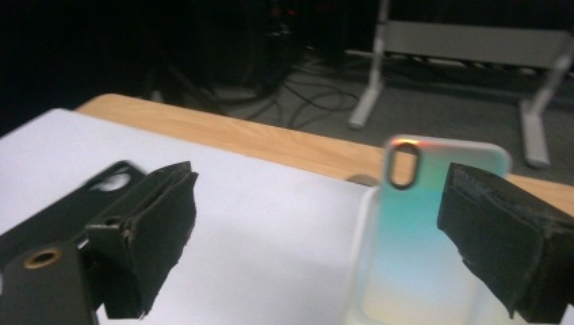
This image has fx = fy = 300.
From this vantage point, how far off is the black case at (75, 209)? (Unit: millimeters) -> 329 mm
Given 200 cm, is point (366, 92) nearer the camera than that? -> yes
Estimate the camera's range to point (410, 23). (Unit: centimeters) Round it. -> 138 cm
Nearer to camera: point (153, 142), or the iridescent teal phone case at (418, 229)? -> the iridescent teal phone case at (418, 229)
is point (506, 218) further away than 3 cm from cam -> yes
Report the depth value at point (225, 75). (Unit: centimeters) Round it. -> 155 cm
